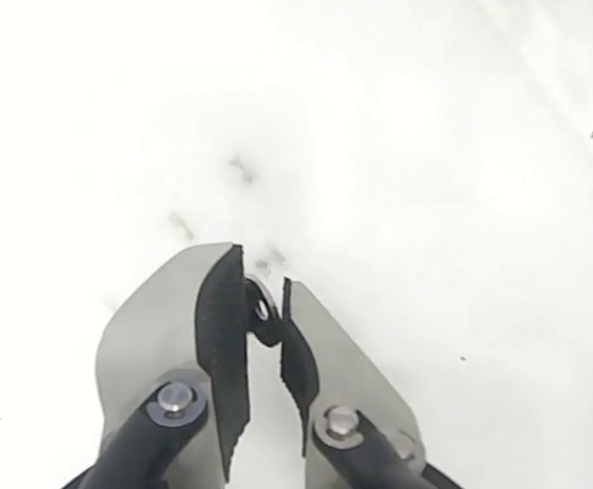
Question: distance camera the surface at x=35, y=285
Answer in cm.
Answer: 15.3 centimeters

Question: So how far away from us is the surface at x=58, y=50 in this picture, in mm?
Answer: 150 millimeters

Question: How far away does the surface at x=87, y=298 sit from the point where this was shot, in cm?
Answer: 15.2 centimeters

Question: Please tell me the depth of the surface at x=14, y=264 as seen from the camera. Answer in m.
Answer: 0.153 meters

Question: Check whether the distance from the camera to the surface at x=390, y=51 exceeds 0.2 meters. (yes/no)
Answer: no

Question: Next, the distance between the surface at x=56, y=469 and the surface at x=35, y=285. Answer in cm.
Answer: 6.1 centimeters

